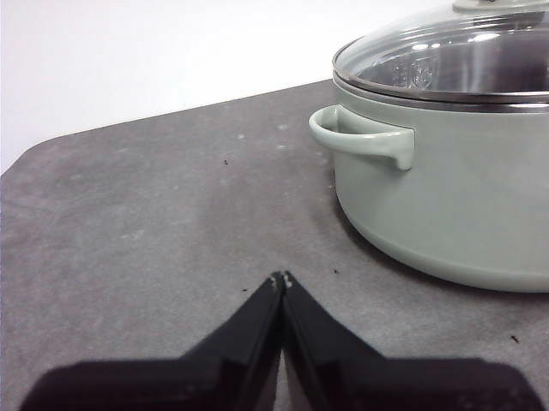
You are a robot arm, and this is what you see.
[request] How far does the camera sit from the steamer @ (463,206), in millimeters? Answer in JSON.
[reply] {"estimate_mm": 219}
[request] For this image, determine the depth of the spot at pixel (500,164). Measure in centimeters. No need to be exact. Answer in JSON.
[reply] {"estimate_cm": 20}
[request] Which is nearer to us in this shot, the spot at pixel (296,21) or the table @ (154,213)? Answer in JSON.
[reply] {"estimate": "table @ (154,213)"}
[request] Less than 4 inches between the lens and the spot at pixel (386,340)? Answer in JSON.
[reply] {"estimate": false}
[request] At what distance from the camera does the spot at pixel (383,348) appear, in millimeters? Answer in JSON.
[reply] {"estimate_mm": 242}
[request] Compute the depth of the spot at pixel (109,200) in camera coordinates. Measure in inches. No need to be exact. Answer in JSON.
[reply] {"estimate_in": 19}
